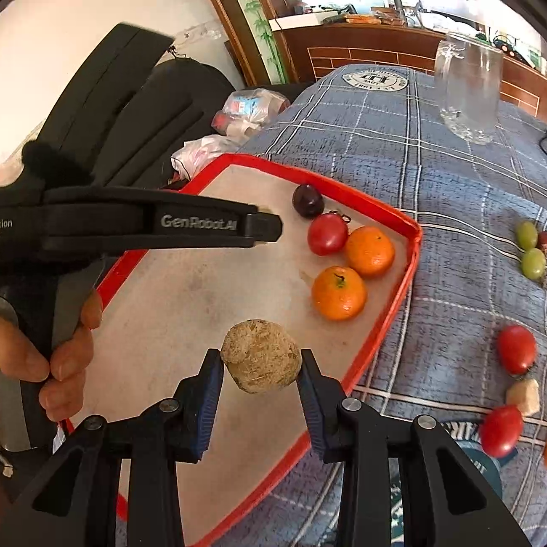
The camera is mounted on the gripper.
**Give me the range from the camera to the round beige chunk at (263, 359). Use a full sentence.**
The distance between the lens and the round beige chunk at (263, 359) is 106 mm.

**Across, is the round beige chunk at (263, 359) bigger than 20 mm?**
Yes.

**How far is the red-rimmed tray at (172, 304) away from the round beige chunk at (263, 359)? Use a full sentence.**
Between the red-rimmed tray at (172, 304) and the round beige chunk at (263, 359), the distance is 126 mm.

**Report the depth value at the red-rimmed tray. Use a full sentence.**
In camera coordinates, the red-rimmed tray has a depth of 207 mm.

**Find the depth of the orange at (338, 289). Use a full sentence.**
The picture puts the orange at (338, 289) at a depth of 149 mm.

